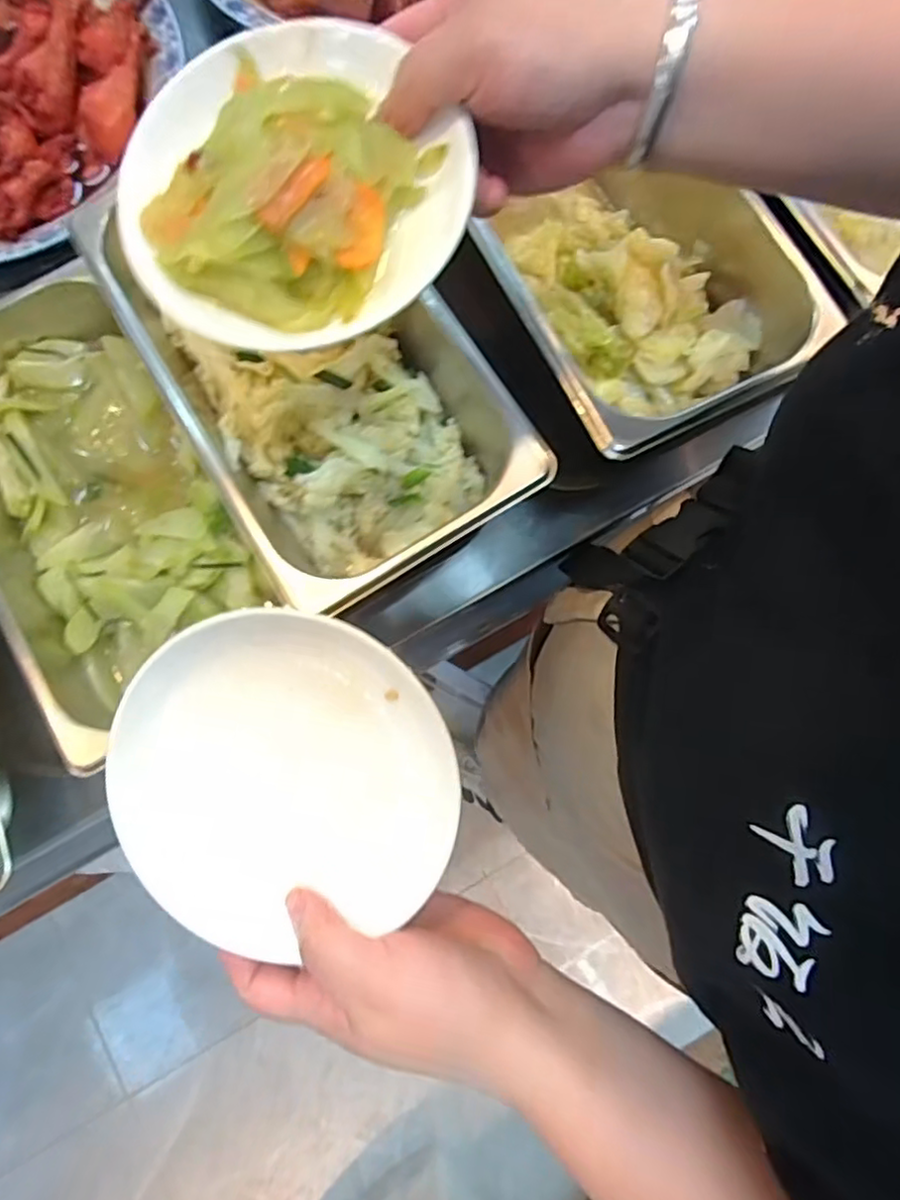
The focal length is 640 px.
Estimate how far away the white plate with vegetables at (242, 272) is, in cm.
26.1
